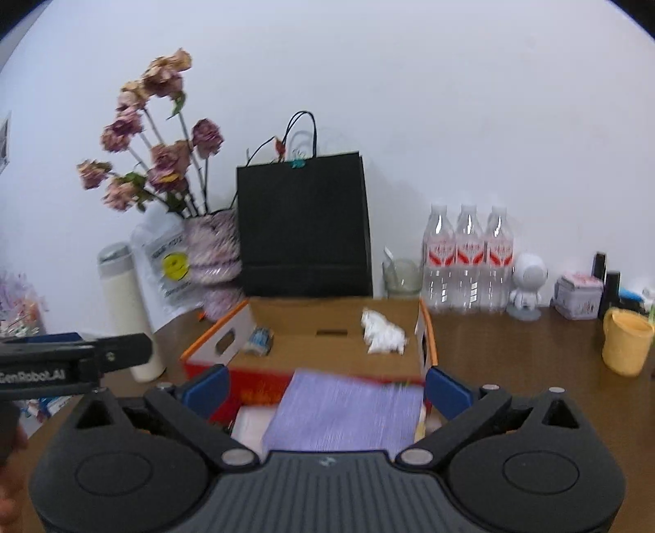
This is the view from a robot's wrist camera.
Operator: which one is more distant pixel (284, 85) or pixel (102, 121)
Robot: pixel (102, 121)
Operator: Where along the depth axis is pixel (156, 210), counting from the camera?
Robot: 0.709 meters
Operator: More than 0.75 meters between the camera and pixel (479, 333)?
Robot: no
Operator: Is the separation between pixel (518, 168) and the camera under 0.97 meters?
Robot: yes
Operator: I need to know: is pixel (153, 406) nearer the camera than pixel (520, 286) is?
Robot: yes
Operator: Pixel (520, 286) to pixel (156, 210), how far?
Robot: 0.904 meters
